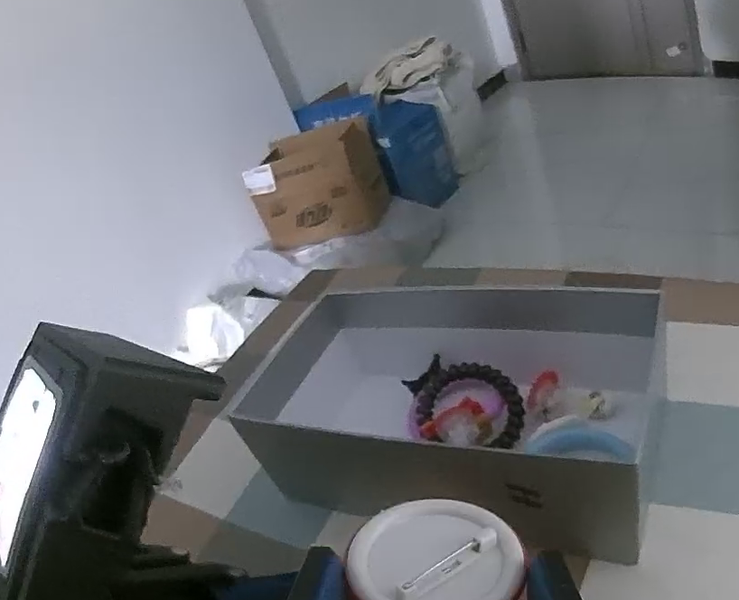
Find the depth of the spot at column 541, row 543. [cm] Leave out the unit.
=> 19.4
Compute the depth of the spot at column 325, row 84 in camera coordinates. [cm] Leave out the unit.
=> 153.7
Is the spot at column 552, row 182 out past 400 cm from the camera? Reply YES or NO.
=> NO
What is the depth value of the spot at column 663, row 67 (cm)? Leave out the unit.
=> 201.3
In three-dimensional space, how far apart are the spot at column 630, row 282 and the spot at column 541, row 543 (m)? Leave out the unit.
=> 0.192
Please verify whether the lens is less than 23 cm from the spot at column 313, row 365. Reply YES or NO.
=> NO
